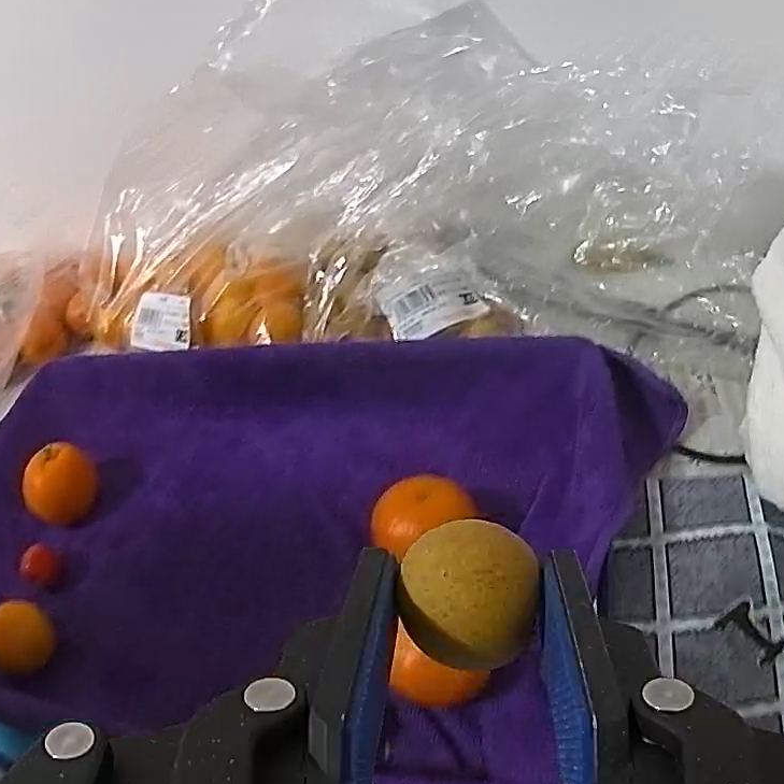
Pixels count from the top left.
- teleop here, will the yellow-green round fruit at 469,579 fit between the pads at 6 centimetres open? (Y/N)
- Y
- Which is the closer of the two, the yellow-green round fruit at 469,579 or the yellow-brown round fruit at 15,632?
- the yellow-green round fruit
